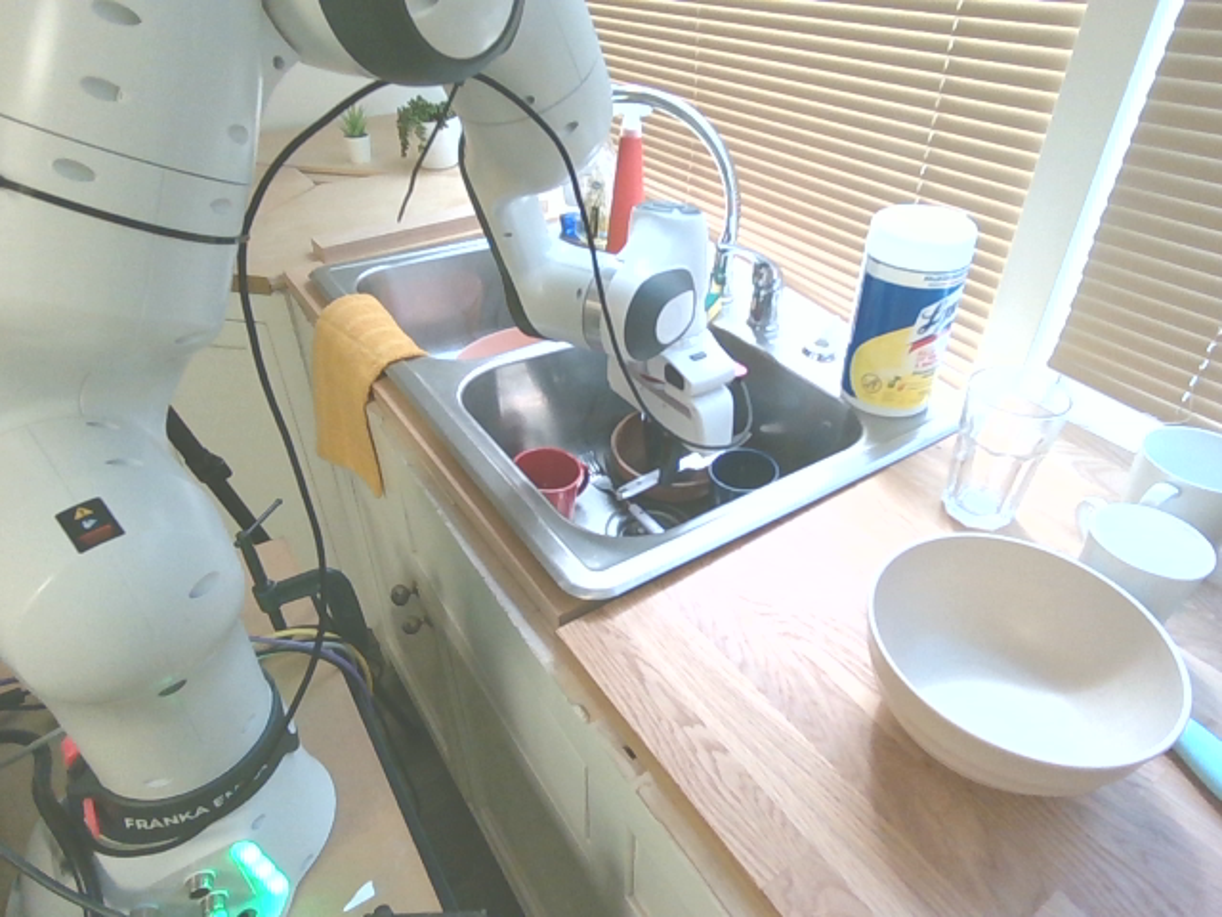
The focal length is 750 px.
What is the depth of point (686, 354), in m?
0.792
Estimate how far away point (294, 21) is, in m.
0.360
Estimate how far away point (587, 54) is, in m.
0.483
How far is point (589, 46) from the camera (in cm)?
48.3
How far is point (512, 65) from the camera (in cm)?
45.8
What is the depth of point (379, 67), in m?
0.357
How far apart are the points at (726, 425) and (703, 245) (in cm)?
18.8
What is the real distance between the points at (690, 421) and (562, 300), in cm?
20.0
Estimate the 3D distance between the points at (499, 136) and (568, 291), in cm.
21.2
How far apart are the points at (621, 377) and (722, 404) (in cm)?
16.6
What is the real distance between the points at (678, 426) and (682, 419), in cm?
1.5
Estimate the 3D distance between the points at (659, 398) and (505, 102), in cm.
42.7
